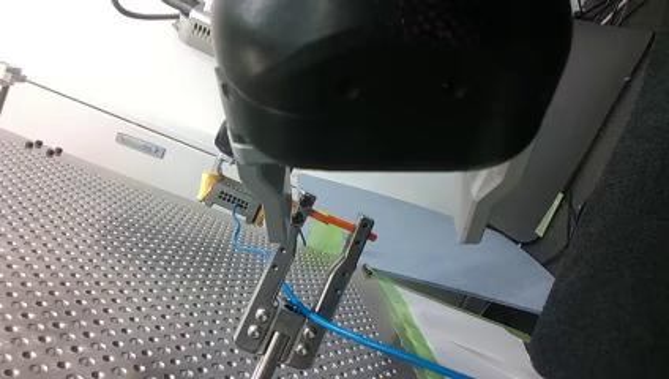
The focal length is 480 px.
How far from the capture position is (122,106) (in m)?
1.263

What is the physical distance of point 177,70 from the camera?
1.284 m

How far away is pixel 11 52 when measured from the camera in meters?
1.195

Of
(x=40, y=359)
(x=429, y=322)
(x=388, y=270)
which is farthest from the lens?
(x=388, y=270)

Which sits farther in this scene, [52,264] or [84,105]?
[84,105]

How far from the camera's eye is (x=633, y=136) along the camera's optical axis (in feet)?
2.581

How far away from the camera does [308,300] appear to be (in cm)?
56.9

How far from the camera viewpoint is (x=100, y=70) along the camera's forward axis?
124.6 cm

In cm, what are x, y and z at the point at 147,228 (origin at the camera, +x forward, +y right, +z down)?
(58.2, -23.3, 2.9)

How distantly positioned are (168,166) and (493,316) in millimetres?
874

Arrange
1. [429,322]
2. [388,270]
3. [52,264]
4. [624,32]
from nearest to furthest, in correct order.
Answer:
[52,264]
[429,322]
[388,270]
[624,32]

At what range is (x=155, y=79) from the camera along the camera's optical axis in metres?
1.276

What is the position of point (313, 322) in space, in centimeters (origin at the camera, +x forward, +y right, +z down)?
(18.0, -1.0, 4.4)

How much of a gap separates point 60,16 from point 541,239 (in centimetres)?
135.4

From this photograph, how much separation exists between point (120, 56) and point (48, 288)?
3.476ft

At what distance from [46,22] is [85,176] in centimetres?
76.0

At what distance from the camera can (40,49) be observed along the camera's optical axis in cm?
121.0

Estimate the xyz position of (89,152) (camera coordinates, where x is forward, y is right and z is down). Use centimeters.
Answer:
(122.6, -63.8, -13.2)

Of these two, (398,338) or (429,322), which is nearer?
(398,338)

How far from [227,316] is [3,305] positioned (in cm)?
17.5

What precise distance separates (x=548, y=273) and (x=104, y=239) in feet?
3.284

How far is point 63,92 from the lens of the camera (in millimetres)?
1209

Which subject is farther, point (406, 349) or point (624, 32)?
point (624, 32)
